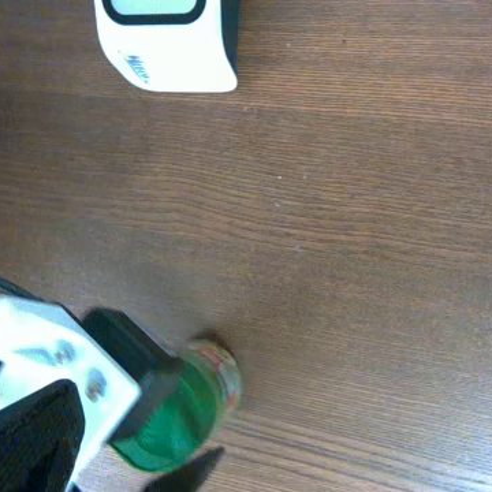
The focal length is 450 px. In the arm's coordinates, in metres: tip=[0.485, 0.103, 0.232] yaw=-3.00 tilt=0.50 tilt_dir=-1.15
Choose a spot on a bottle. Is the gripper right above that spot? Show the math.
Bottle: pixel (159, 450)
Spot straight below the gripper: (350, 308)
Error right in the image: about -0.106 m
Error up in the image: about -0.076 m
Image right, in the arm's axes = (cos(yaw), sin(yaw)) = (cos(-3.00), sin(-3.00)) = (-0.990, -0.141)
Image up, in the arm's axes = (-sin(yaw), cos(yaw)) = (0.141, -0.990)
Move = error right * image right + error up * image up = -0.106 * (-0.990, -0.141) + (-0.076) * (0.141, -0.990) = (0.094, 0.090) m
Goal = tip + move = (0.485, 0.103) + (0.094, 0.090) = (0.579, 0.193) m
Length of the move = sqrt(0.094^2 + 0.090^2) = 0.130 m
Lined up (within 0.02 m)? 0.130 >= 0.02, so no
